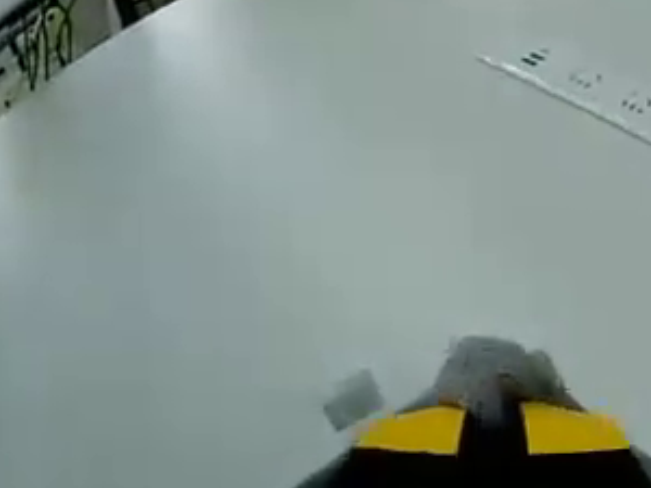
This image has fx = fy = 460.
<question>Tell me the distance from the viewpoint to the spot at column 571, row 72.
A. 27.1 centimeters
B. 111.6 centimeters
C. 55.0 centimeters</question>
<answer>A.</answer>
<question>Where along the depth axis is the spot at column 454, row 163, counting from the camera?
A. 5.6 centimeters
B. 2.7 centimeters
C. 24.2 centimeters
D. 11.6 centimeters</question>
<answer>C.</answer>
<question>What's the z-distance of the spot at column 341, row 274 from the camera?
A. 12.9 centimeters
B. 21.7 centimeters
C. 36.3 centimeters</question>
<answer>B.</answer>
<question>The spot at column 300, row 332 or the spot at column 322, row 185: which one is farther away from the camera?
A. the spot at column 322, row 185
B. the spot at column 300, row 332</question>
<answer>A.</answer>
<question>Say which is more distant from the camera: the spot at column 428, row 31 or the spot at column 281, row 309.
A. the spot at column 428, row 31
B. the spot at column 281, row 309</question>
<answer>A.</answer>
